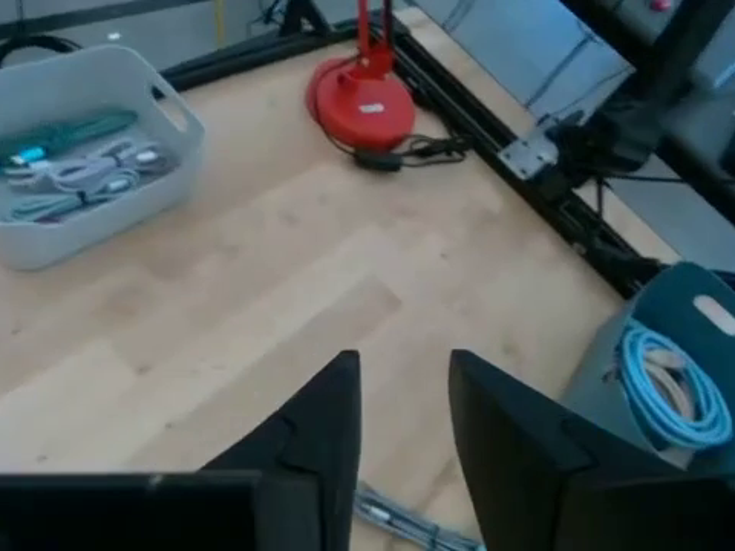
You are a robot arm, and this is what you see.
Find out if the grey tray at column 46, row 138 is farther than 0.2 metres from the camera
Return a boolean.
true
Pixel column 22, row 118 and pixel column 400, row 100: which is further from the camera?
pixel column 400, row 100
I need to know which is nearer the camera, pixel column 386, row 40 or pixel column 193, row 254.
pixel column 193, row 254
